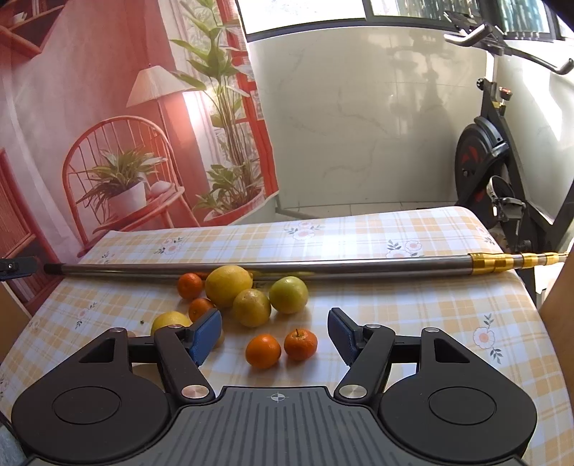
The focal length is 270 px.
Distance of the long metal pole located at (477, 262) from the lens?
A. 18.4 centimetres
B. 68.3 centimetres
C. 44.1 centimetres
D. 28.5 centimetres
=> D
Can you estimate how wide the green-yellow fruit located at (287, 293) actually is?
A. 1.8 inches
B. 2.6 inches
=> A
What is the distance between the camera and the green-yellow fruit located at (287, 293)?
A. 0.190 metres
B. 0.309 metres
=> B
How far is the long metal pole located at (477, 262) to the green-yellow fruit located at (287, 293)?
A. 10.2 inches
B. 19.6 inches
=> A
